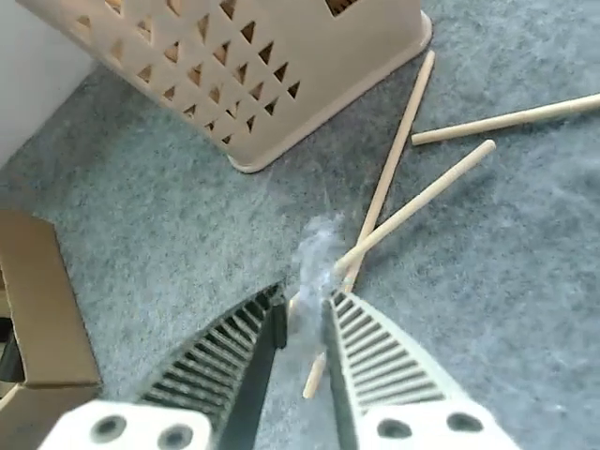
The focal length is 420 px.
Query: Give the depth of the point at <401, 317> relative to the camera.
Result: 19.8 cm
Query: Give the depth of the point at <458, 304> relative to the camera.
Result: 18.9 cm
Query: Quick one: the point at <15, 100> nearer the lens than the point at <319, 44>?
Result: no
